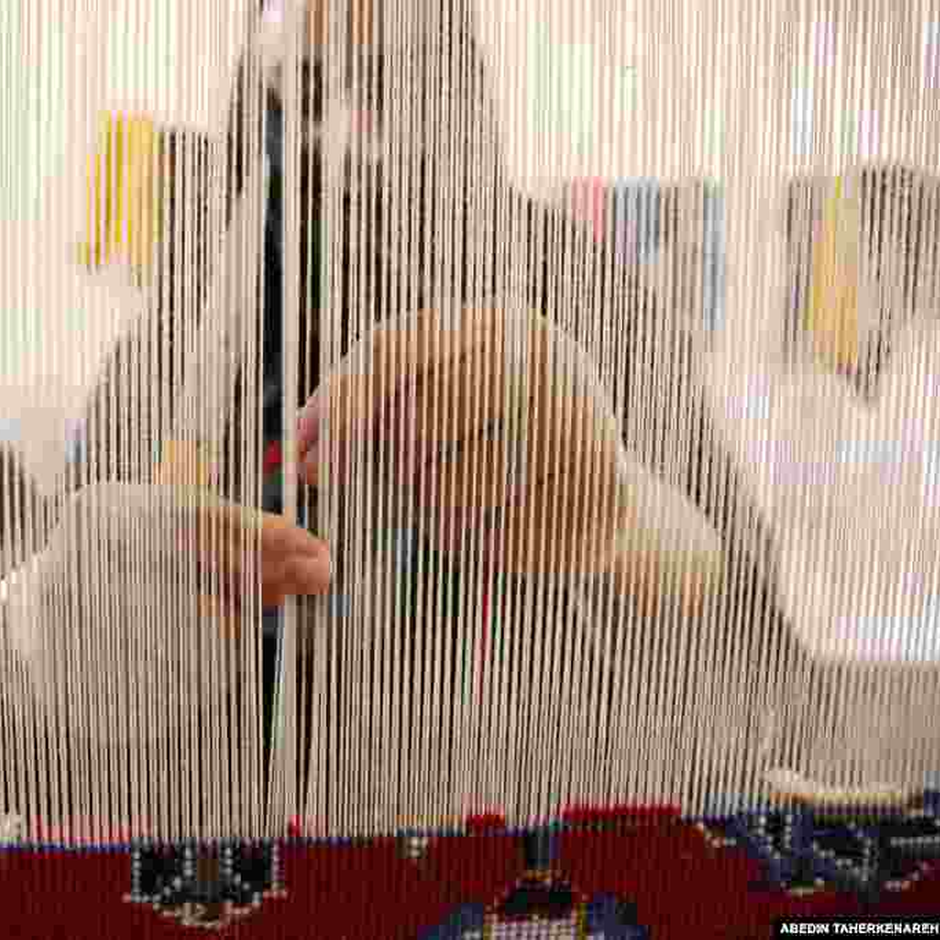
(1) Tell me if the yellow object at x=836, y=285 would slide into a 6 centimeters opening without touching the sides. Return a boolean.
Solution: True
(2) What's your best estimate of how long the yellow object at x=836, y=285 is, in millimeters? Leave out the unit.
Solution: 210
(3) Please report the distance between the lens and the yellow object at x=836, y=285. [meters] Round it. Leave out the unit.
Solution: 1.26
